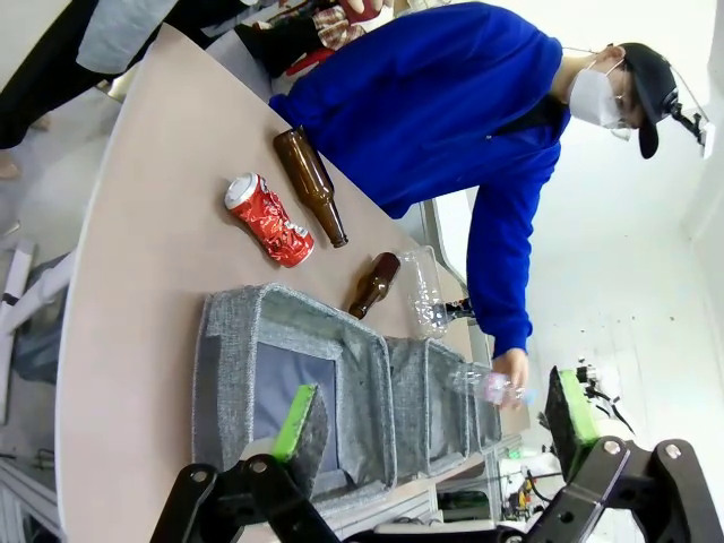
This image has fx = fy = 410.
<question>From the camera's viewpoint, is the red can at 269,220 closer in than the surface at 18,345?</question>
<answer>Yes.</answer>
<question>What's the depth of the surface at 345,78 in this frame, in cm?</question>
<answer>63.3 cm.</answer>
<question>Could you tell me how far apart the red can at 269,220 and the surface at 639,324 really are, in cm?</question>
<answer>353.6 cm.</answer>
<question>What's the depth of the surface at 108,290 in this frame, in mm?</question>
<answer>302 mm.</answer>
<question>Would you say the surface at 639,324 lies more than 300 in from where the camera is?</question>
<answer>No.</answer>
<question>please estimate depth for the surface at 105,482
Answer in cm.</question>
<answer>25.0 cm.</answer>
